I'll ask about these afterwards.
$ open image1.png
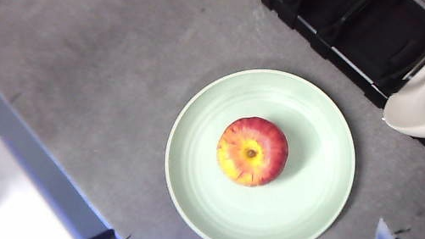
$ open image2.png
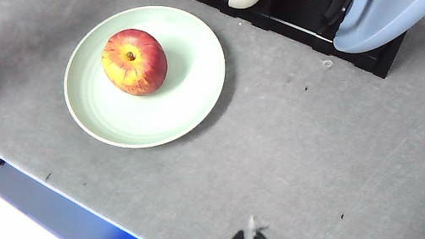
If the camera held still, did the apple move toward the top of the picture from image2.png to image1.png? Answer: No.
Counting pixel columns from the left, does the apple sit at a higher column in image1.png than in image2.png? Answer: Yes.
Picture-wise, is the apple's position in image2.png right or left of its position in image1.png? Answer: Left.
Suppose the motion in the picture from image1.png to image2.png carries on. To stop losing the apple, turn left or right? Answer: Left.
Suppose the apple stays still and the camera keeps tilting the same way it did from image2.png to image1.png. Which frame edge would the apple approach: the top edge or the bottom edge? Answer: The bottom edge.
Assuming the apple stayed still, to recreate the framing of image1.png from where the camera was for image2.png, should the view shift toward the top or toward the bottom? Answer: Toward the top.
